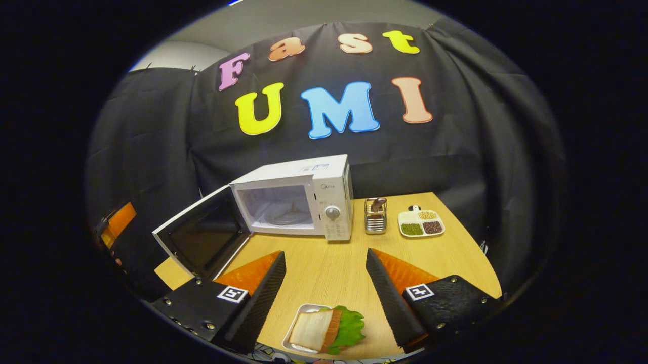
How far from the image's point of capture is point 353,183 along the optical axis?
78.5 centimetres

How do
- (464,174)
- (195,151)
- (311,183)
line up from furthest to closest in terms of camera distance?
1. (195,151)
2. (464,174)
3. (311,183)

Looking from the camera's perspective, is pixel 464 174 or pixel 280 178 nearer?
pixel 280 178

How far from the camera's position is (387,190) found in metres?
0.76

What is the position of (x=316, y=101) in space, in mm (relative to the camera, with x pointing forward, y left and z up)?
(698, 44, 466)

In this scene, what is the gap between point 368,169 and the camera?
2.464 ft

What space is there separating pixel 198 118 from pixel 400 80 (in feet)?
4.32

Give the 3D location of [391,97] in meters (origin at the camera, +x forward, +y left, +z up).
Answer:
(0.628, -0.317, 0.479)

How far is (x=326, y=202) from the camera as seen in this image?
43.2 cm

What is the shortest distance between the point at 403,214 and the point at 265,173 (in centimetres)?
53.7

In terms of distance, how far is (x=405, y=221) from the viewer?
50.9 cm

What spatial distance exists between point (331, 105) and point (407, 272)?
78.8cm

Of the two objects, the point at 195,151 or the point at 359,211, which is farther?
the point at 195,151

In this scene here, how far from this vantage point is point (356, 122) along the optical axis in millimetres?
699

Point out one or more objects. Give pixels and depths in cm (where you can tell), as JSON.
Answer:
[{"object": "white divided dish", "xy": [421, 223], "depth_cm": 47.0}, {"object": "light wooden table", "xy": [324, 263], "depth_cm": 40.0}, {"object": "green lettuce leaf", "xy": [350, 328]}, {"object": "metal wire holder", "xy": [375, 216]}, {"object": "small white rectangular tray", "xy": [288, 342]}]

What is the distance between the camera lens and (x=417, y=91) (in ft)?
1.91

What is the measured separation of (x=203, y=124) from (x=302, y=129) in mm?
754

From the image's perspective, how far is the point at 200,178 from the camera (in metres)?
0.90
